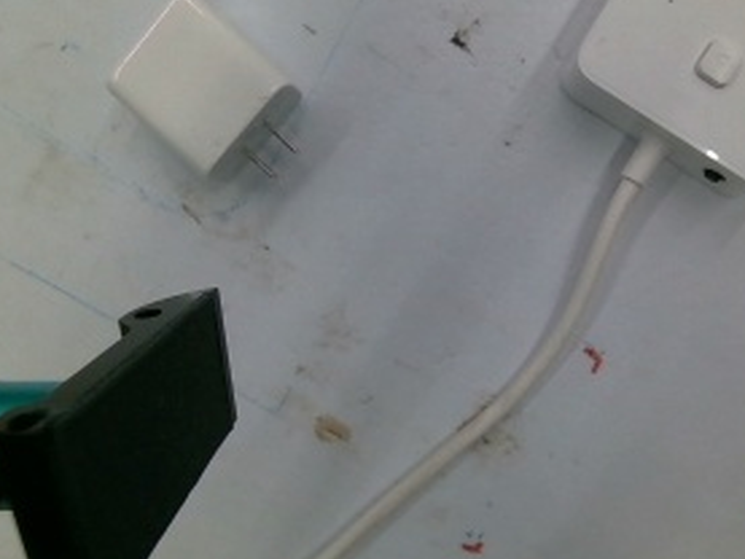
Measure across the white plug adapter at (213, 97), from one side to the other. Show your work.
Physical size ≈ 4.6 cm
Edge pixels: (169, 146), (256, 51)
Size in the image = √((256 - 169)² + (146 - 51)²) = 129 px
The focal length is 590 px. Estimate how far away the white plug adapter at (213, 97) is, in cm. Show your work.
Distance = focal length · physical size / size in the image = 590 · 4.6 / 129 = 21.0 cm
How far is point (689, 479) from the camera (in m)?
0.246
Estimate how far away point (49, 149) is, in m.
0.231
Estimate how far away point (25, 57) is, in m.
0.226
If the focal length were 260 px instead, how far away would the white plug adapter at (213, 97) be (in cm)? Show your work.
Distance = focal length · physical size / size in the image = 260 · 4.6 / 129 = 9.3 cm
